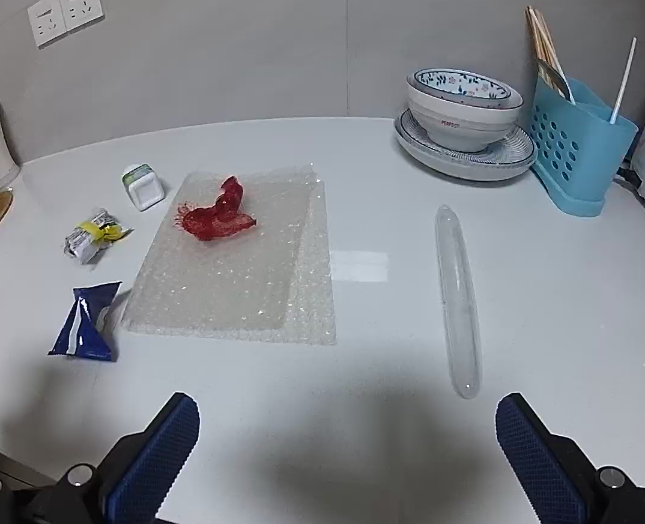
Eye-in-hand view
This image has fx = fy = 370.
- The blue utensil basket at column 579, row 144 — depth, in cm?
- 33.2 centimetres
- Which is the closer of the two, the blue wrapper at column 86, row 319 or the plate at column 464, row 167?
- the blue wrapper
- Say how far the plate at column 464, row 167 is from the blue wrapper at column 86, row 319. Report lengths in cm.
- 40.9 centimetres
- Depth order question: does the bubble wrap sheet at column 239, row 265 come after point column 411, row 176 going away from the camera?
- no
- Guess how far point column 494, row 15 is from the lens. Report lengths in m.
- 0.391 metres
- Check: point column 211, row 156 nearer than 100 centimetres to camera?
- yes
